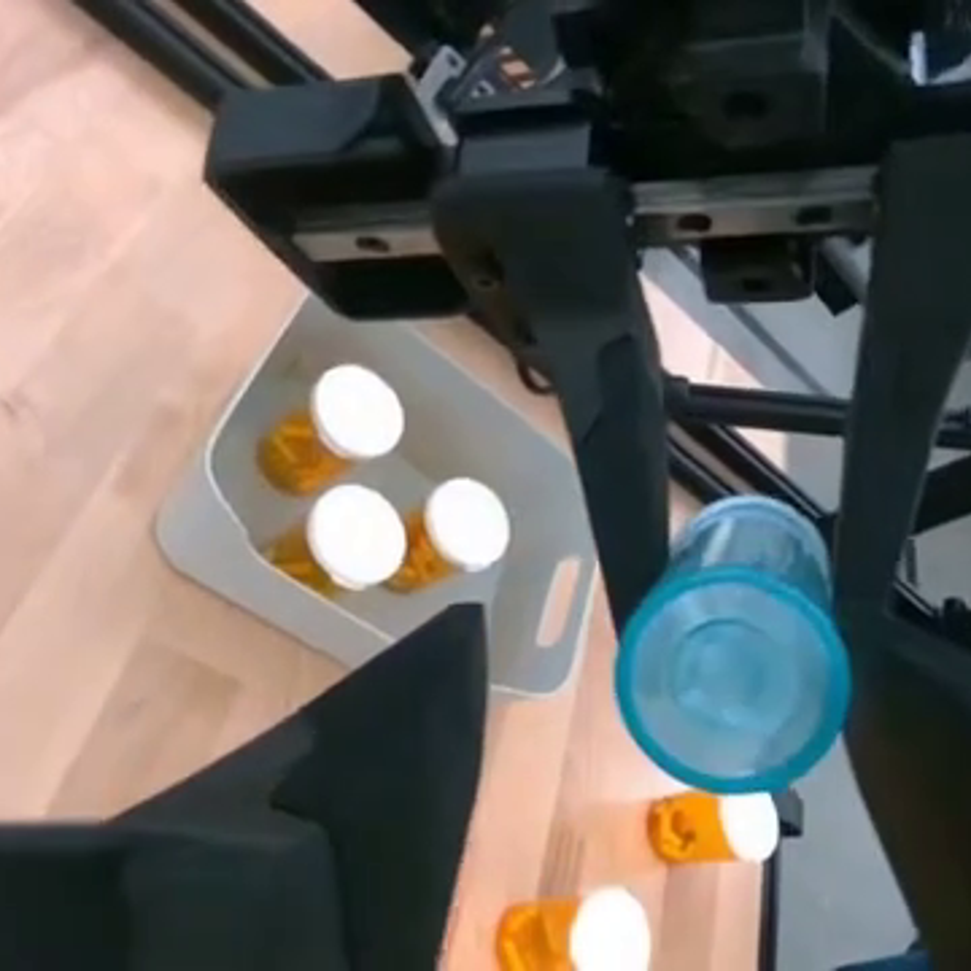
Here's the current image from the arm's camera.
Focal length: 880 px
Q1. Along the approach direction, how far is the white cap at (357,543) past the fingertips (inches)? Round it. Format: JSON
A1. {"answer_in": 10}

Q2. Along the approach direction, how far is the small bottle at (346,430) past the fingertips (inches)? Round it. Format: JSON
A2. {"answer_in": 11}

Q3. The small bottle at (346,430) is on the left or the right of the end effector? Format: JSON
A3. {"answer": "left"}

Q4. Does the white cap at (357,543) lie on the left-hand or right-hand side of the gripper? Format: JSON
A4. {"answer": "left"}

